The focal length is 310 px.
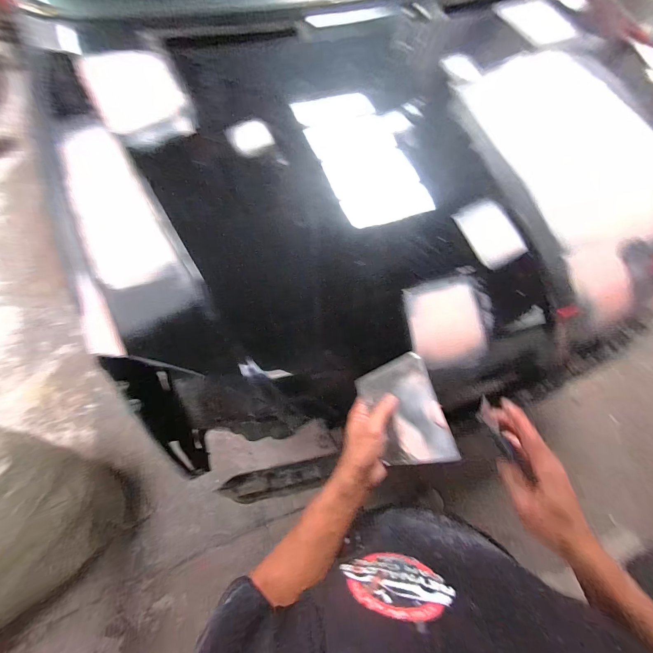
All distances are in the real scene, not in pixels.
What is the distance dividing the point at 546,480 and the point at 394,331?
0.845 feet

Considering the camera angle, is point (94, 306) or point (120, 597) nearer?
point (94, 306)

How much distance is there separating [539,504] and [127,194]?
0.745 m

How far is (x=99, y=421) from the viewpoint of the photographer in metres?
1.325

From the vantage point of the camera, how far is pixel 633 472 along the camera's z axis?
139.6cm

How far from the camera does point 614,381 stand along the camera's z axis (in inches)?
61.15

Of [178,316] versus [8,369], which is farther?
[8,369]

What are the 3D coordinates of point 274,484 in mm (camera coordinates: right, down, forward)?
(-118, 361, 712)

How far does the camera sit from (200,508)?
4.063 feet

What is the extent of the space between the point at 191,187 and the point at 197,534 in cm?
128.0

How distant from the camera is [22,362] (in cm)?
161.8

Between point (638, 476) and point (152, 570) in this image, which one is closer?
point (152, 570)

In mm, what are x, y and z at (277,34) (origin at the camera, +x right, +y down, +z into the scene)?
(-108, -643, 684)

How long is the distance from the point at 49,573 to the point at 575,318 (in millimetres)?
1681

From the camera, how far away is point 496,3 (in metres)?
0.722

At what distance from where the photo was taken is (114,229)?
0.528m

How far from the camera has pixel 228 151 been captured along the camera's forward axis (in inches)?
21.27

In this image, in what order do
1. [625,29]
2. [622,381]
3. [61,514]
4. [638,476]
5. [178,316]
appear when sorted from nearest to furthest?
[178,316] < [625,29] < [61,514] < [638,476] < [622,381]

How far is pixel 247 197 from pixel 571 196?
2.467 feet

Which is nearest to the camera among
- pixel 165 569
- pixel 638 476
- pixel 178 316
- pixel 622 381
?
pixel 178 316

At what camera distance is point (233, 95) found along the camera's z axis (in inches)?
22.66

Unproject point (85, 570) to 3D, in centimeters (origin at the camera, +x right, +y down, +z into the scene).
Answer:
(-85.1, 85.9, 109.7)

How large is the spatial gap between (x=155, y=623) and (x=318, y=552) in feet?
4.059
